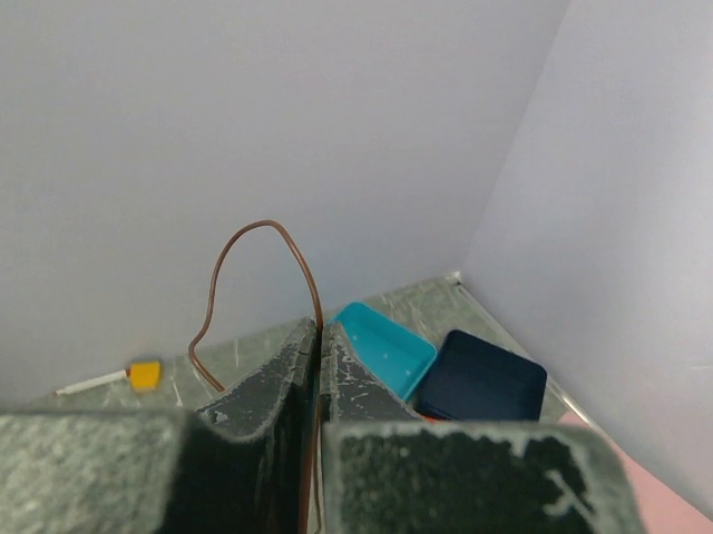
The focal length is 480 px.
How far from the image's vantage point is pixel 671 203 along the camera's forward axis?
27.24 inches

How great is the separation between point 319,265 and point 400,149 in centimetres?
24.2

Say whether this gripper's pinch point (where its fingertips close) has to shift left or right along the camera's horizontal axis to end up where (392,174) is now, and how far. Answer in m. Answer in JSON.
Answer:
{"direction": "right", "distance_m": 0.070}

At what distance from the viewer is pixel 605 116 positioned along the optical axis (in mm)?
743

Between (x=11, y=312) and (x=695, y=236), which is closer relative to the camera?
(x=11, y=312)

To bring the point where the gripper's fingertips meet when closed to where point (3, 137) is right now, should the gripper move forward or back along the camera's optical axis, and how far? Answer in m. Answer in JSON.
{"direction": "forward", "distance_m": 0.328}

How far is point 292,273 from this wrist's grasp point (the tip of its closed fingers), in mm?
684

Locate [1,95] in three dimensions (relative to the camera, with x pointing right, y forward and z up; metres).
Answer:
(-0.347, 0.456, 0.168)

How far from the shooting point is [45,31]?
0.45 metres

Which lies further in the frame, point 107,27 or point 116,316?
point 116,316

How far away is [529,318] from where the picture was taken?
963mm

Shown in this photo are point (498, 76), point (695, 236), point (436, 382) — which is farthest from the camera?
point (436, 382)

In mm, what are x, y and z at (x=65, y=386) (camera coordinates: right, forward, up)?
(-449, 721, -185)

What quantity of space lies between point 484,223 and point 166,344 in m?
0.66

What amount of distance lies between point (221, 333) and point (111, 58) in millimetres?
475

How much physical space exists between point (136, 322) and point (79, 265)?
0.458 feet

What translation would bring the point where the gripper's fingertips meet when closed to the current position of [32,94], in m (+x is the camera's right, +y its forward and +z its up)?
(-0.314, 0.320, 0.192)

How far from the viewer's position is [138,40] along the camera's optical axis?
490 mm

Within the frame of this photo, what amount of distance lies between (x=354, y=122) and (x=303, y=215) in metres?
0.16

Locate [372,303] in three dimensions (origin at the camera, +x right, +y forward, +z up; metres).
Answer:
(0.032, 0.977, -0.073)

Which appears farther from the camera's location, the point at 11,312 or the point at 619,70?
the point at 619,70

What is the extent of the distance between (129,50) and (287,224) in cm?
33.0

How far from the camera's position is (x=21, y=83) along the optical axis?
459 mm

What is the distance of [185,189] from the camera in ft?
2.03

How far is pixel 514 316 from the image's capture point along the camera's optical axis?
100.0 centimetres

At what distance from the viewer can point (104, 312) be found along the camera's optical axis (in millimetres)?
674

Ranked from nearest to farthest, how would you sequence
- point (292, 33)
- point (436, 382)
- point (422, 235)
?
point (292, 33) → point (436, 382) → point (422, 235)
